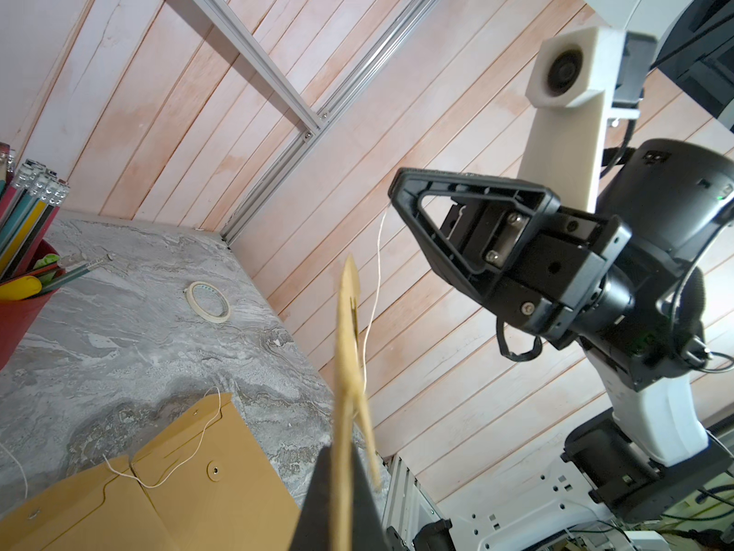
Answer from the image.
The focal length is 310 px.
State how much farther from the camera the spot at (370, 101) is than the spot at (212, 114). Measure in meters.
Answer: That's about 0.210 m.
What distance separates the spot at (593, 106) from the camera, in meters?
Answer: Maybe 0.173 m.
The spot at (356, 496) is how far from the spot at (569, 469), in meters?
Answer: roughly 0.493 m
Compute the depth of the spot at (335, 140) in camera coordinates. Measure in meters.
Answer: About 0.790 m.
